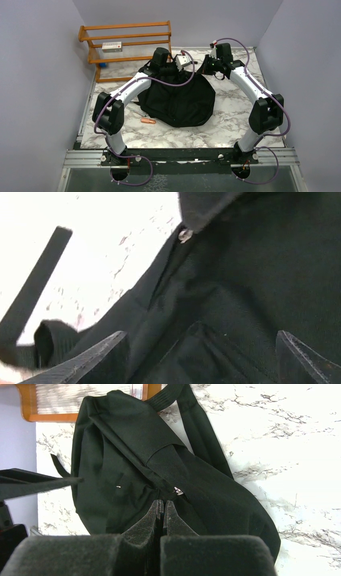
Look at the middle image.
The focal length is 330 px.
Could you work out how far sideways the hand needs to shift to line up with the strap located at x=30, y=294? Left: 21.2 cm
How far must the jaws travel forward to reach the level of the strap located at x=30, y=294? 17.1 cm
